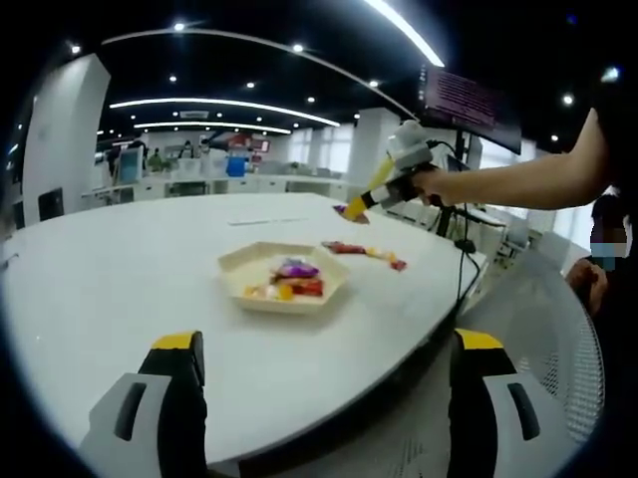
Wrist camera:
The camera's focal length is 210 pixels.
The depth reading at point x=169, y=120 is 13.8 ft.
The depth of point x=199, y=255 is 1.3 ft.
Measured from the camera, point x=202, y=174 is 7.0 ft away.
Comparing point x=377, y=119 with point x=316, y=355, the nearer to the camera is point x=316, y=355.
